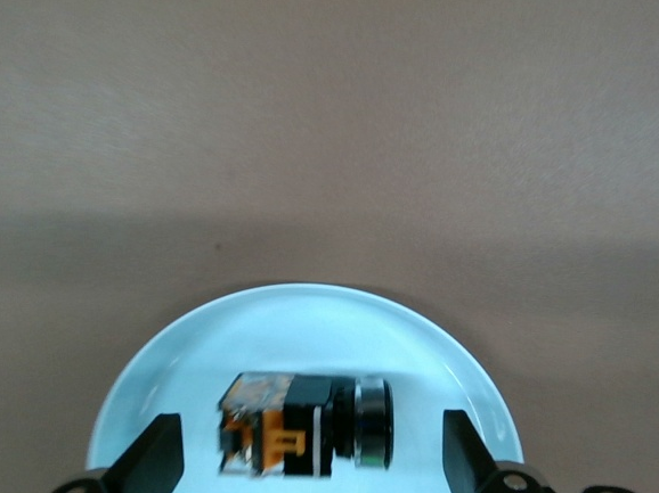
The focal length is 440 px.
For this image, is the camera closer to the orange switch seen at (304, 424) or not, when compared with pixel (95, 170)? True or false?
True.
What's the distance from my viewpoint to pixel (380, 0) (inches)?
7.1
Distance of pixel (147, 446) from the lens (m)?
0.126
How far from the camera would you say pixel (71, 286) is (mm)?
201
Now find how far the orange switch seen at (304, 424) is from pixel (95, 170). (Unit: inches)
5.5
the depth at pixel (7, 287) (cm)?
20.2
